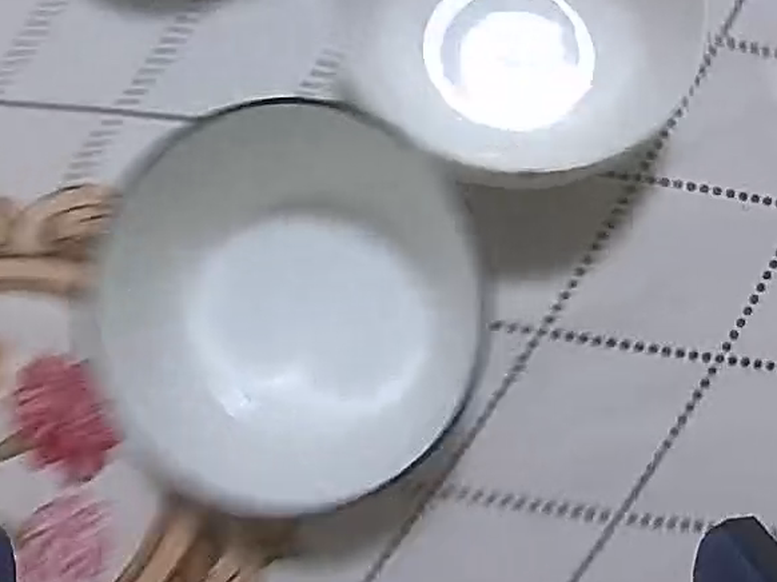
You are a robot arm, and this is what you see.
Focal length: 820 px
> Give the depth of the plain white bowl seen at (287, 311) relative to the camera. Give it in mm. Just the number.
246
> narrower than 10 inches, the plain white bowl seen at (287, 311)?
Yes
